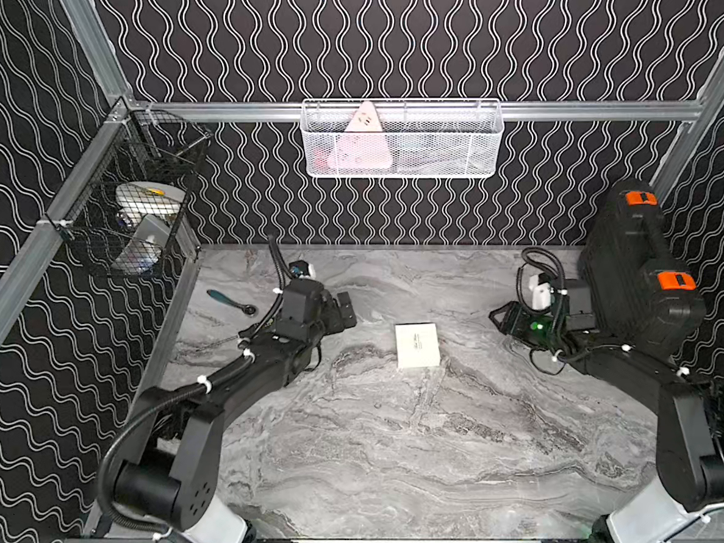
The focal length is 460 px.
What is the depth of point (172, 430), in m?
0.503
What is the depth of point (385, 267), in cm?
118.7
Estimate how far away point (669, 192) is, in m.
1.087
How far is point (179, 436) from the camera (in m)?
0.504
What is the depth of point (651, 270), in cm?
81.6
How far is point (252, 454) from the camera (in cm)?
88.5
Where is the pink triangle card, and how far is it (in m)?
(364, 143), 0.879 m
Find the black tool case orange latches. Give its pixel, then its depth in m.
(646, 297), 0.814 m
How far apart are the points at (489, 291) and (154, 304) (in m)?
0.819
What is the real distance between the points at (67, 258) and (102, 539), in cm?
50.0
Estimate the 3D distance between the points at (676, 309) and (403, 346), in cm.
51.4
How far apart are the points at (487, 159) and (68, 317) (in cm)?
82.8
